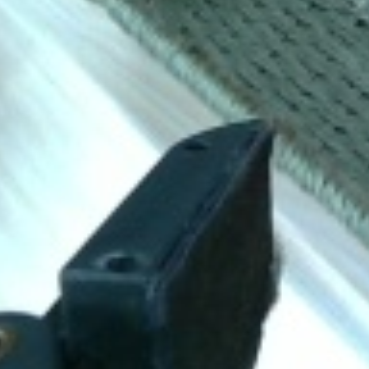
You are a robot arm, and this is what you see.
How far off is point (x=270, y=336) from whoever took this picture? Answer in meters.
0.328 m.
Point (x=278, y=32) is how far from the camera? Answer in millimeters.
373 mm.
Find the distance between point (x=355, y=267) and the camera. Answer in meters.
0.313 m.
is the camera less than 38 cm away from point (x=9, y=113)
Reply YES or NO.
NO.
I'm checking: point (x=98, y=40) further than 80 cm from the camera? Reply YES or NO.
NO.
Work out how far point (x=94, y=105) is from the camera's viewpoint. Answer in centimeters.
44.4 cm.
